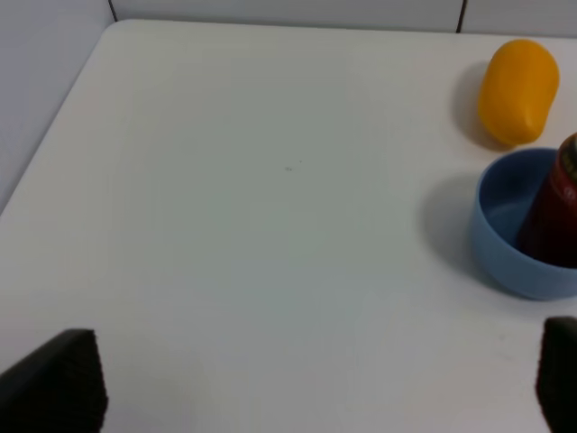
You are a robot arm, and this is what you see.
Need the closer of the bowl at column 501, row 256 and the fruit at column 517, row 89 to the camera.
The bowl

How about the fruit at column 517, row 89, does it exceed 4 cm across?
Yes

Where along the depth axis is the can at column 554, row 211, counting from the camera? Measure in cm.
36.6 cm

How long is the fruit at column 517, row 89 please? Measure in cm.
10.1 cm

